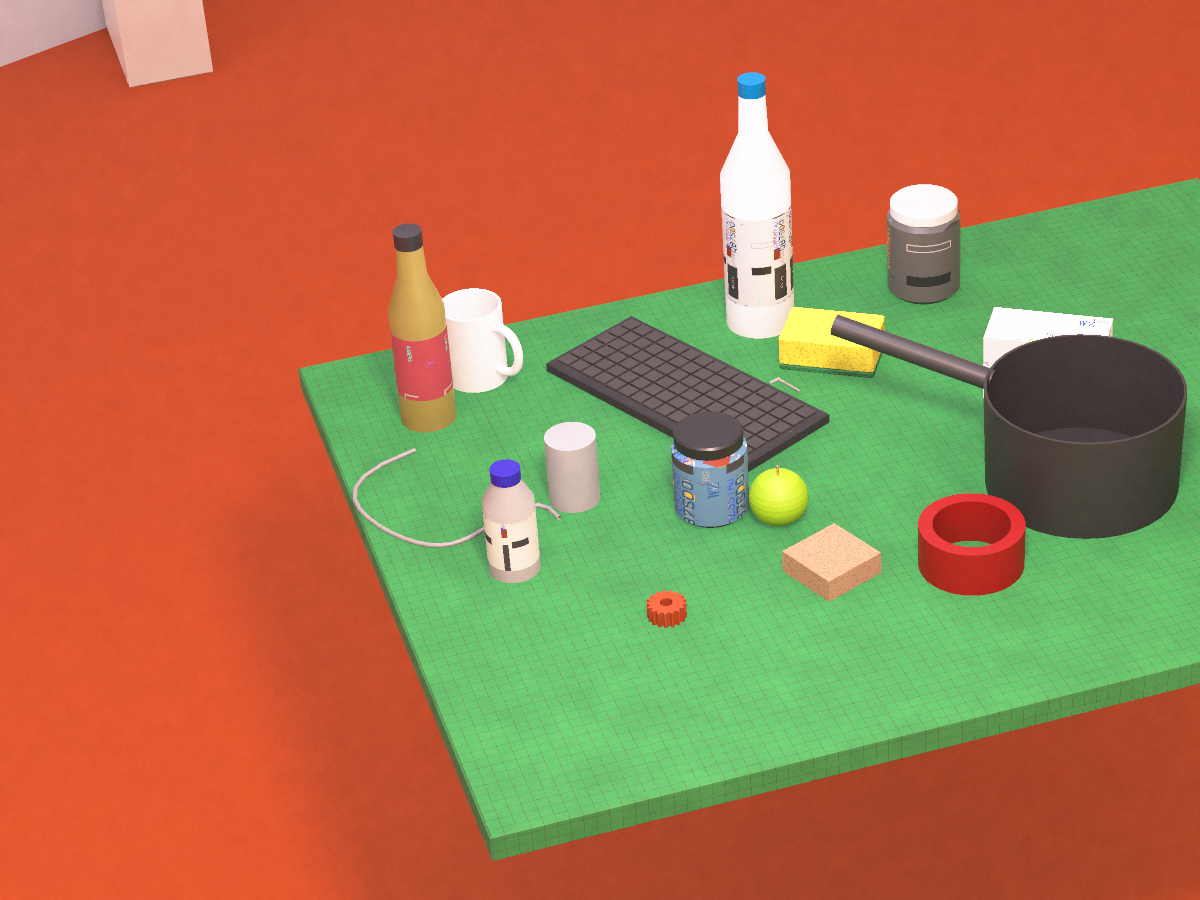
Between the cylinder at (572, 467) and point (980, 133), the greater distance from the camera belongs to point (980, 133).
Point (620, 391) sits 3.10 meters from the camera.
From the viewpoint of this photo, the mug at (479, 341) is 3.11 meters away.
